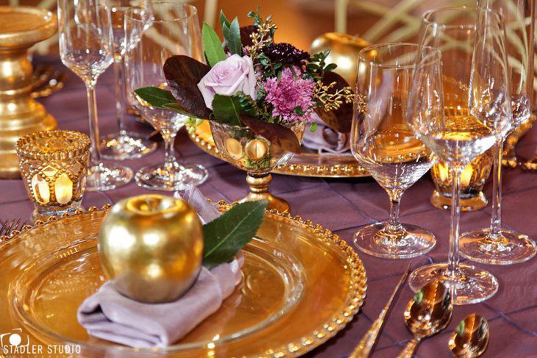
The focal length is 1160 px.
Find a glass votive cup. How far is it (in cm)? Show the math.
Location: (54, 170)
Endpoints: (53, 215), (54, 130)
Size in the image = sqrt((54 - 53)^2 + (215 - 130)^2) = 85 px
True size: about 8.5 cm
Depth = focal length * true size / size in the image = 1160 * 8.5 / 85 = 116.0 cm
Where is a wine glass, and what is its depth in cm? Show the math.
Location: (460, 122)
Endpoints: (457, 303), (460, 7)
Size in the image = sqrt((460 - 457)^2 + (303 - 7)^2) = 296 px
True size: about 25.6 cm
Depth = focal length * true size / size in the image = 1160 * 25.6 / 296 = 100.3 cm
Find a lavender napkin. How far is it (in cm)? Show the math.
Location: (161, 316)
Endpoints: (96, 337), (239, 254)
Size in the image = sqrt((239 - 96)^2 + (337 - 254)^2) = 165 px
True size: about 12.8 cm
Depth = focal length * true size / size in the image = 1160 * 12.8 / 165 = 90.0 cm
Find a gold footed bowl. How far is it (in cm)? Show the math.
Location: (254, 159)
Endpoints: (213, 121), (289, 211)
Size in the image = sqrt((289 - 213)^2 + (211 - 121)^2) = 118 px
True size: about 11.5 cm
Depth = focal length * true size / size in the image = 1160 * 11.5 / 118 = 113.1 cm
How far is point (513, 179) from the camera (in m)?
1.236
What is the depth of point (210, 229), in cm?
96.6
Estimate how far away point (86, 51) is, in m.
1.295
